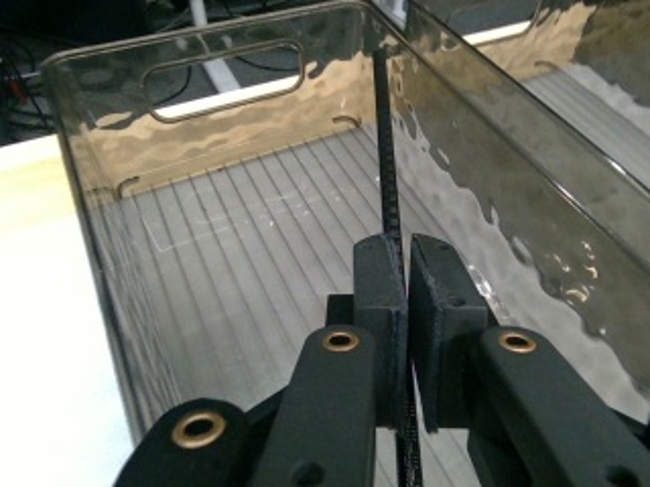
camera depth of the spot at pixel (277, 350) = 20 cm
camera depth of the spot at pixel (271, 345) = 20 cm
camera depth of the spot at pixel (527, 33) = 31 cm
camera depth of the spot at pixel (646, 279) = 13 cm
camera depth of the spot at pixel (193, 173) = 26 cm
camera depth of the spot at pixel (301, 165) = 26 cm
